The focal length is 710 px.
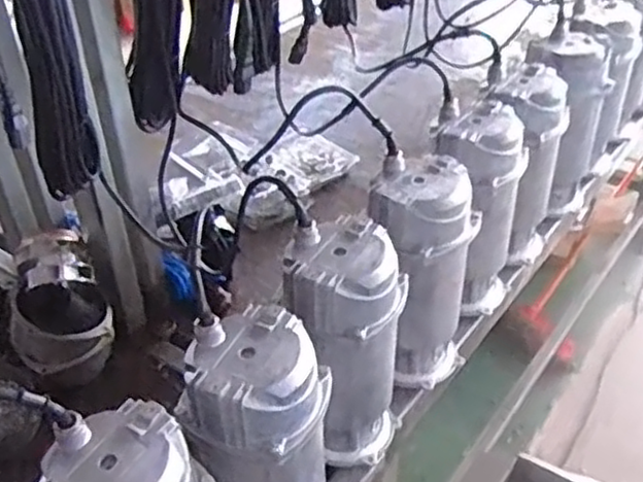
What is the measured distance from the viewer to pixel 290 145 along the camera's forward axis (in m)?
1.512

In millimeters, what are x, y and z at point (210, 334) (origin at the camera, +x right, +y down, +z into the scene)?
(-102, 86, 642)

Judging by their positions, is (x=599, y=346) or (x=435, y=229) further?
(x=599, y=346)

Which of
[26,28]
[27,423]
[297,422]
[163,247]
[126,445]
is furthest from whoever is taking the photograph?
[163,247]

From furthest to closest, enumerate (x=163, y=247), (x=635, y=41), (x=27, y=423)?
(x=635, y=41) → (x=163, y=247) → (x=27, y=423)

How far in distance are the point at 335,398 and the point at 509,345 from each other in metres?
1.516

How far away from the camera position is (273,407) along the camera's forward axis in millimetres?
608

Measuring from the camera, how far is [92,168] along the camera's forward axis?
0.837 m

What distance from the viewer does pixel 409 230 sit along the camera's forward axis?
83.6cm

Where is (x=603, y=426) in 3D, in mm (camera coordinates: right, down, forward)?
(736, 492, 1935)

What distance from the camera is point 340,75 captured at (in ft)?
6.307

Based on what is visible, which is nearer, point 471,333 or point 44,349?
point 44,349

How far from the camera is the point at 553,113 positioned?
1066mm

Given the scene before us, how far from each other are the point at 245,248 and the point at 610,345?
142.8cm

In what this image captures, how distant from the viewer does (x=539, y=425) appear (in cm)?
194.7

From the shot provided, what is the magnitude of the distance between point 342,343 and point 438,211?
0.211 m

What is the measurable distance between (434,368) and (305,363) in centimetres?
40.9

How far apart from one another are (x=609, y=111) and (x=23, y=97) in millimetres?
1014

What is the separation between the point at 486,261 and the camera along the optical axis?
1.058 meters

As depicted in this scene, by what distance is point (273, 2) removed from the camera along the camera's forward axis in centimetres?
103.1

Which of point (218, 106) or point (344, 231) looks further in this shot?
point (218, 106)

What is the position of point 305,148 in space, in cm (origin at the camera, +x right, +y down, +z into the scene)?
(-3.6, -19.5, 152.0)

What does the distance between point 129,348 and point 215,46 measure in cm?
49.3
